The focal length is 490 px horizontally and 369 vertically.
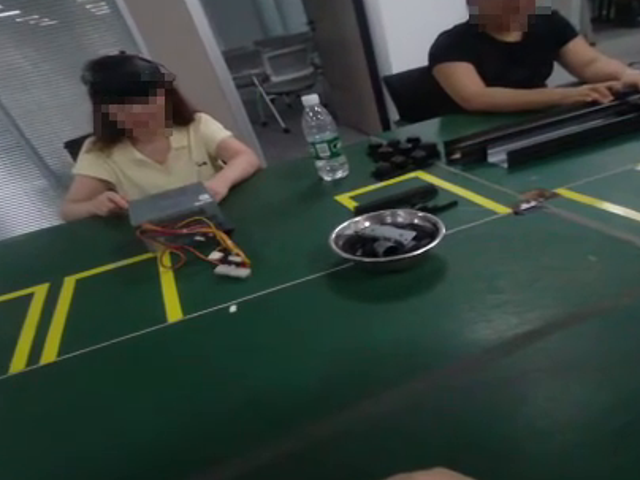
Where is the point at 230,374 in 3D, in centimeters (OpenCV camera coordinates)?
(-9.9, 19.3, 53.9)

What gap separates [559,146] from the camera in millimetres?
909

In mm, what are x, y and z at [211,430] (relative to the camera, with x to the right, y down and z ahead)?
(-104, 239, 475)

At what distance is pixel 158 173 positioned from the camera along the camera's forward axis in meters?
1.36

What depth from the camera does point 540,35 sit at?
1.34 meters

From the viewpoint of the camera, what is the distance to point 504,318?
54.2 centimetres

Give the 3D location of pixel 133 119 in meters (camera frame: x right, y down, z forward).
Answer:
(-0.481, -0.413, 1.233)

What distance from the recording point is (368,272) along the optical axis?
2.265 ft

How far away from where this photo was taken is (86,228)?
1162mm

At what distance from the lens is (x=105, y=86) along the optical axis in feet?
3.79

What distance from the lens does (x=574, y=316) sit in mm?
523

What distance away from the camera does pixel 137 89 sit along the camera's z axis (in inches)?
47.36
